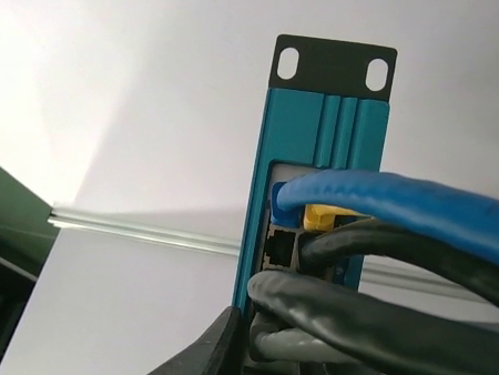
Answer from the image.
Query: Could you work out how far sideways the hand has to go to line up with the yellow plug located at 318,220? [cm]
Result: 1.5 cm to the right
Query: gripper pushed 2.8 cm where it points... still short of the yellow plug located at 318,220?
Options: No | Yes
Result: No
